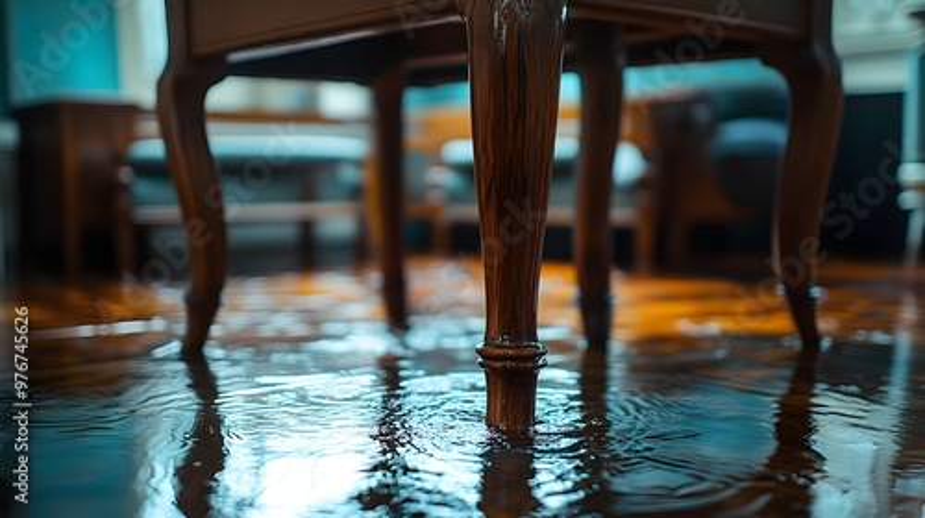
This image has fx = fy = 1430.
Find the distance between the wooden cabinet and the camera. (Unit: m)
3.58
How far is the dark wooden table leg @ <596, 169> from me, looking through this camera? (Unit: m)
2.37
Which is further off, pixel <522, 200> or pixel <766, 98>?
pixel <766, 98>
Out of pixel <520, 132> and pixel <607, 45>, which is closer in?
pixel <520, 132>
